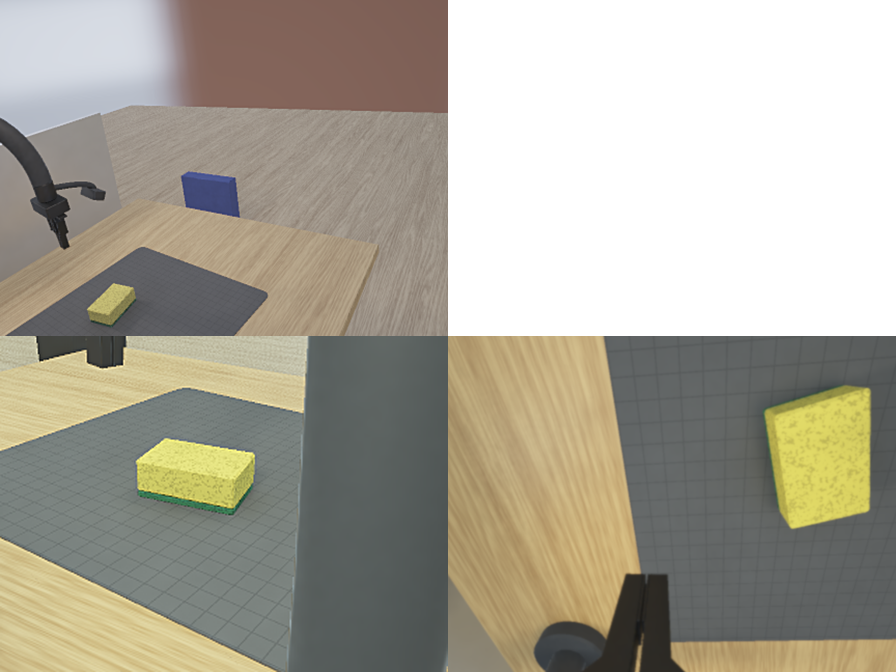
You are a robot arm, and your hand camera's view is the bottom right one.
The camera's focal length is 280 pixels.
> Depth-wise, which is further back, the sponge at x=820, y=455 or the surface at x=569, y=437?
surface at x=569, y=437
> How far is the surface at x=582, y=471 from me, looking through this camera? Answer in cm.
25.6
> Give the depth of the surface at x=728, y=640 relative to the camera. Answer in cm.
34.4
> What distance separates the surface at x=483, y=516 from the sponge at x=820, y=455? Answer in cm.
31.2
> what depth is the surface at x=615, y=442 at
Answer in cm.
24.3
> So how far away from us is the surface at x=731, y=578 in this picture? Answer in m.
0.300
